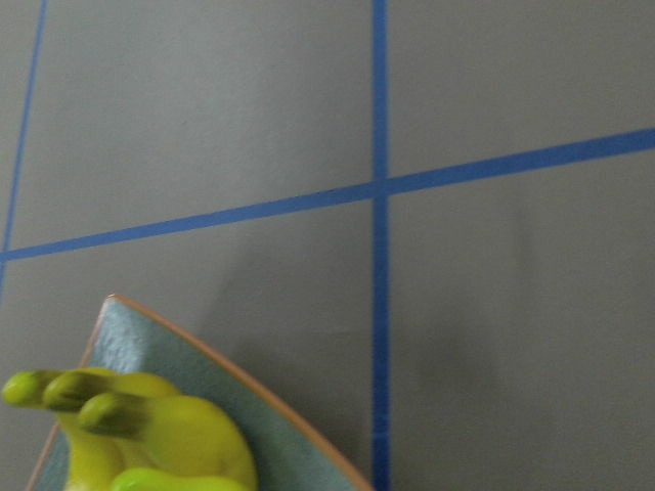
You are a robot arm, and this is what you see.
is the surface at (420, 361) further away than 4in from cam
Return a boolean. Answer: True
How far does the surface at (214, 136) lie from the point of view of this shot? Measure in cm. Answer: Approximately 36.0cm.
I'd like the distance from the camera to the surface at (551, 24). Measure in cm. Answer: Maybe 25.0cm.
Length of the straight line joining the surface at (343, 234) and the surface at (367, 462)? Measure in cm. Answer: That's roughly 13.0cm.
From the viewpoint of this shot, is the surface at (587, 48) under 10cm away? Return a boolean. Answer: False
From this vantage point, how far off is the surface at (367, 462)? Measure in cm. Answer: It's 26.0cm away.
